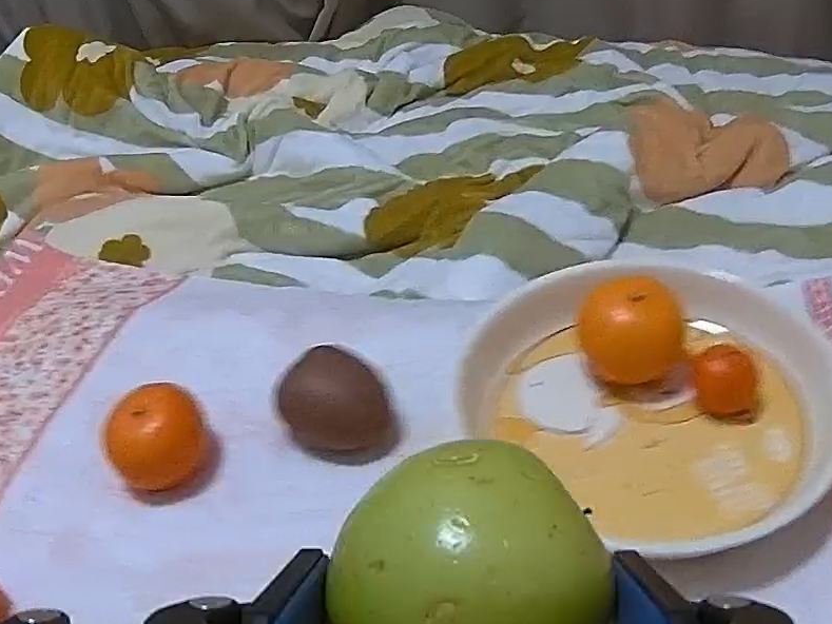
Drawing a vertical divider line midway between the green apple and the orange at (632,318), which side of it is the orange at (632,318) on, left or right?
right

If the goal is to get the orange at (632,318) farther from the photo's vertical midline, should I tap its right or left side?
left

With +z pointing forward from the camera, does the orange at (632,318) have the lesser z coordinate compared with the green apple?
no

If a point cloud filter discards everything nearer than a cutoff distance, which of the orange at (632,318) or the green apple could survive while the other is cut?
the orange

